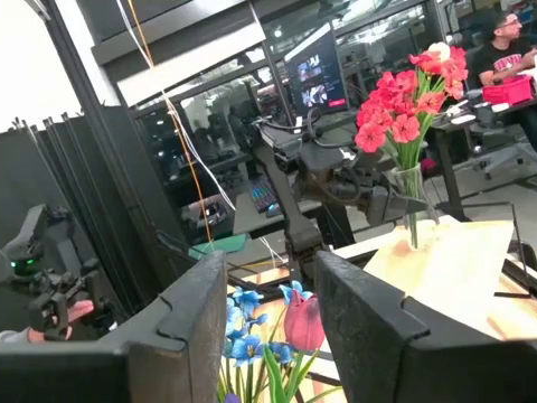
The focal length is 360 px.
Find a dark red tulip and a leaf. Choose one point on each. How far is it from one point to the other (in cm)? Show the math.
Dark red tulip: at (303, 319), depth ≈ 29.8 cm
Leaf: at (273, 371), depth ≈ 33.6 cm
Difference across the image ≈ 6.4 cm
Depth difference = 33.6 - 29.8 = 3.8 cm
Distance = √(difference across the image² + depth difference²) = √(6.4² + 3.8²) = 7.4 cm
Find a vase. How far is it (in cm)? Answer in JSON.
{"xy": [407, 178], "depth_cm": 58.3}
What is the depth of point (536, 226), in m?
2.191
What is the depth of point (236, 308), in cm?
36.1
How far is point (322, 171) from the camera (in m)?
0.572
